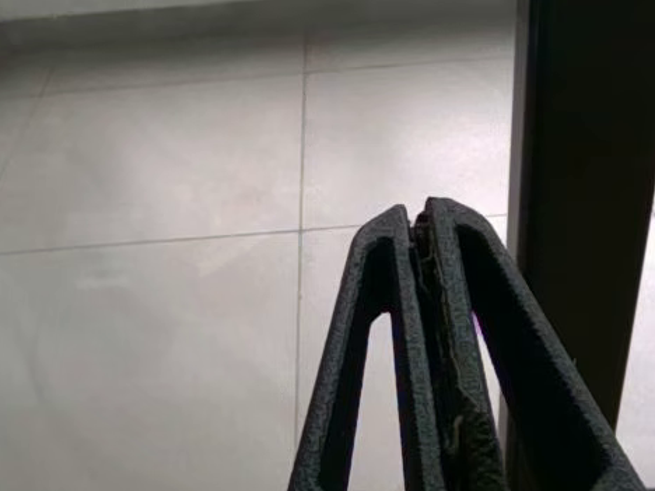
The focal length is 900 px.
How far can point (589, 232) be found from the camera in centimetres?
67.4

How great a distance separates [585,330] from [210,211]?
1.03 metres

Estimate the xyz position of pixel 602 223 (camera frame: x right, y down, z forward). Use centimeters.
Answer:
(20.5, -1.6, 66.9)

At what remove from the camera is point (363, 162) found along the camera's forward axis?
1740 millimetres

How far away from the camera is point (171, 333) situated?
141.6 centimetres

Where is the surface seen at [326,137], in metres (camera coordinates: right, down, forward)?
(-0.003, -0.212, 1.804)

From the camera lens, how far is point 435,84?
6.316ft

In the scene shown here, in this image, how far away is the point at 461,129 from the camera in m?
1.78

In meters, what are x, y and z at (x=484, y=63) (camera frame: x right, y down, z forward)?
(0.341, -0.393, 1.965)

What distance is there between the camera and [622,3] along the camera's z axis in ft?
1.88

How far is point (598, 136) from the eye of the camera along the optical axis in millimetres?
627

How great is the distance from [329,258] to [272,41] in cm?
80.1

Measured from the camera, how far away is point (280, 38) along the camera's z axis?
2.13m

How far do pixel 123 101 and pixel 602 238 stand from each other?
1496mm

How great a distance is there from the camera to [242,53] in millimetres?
2093
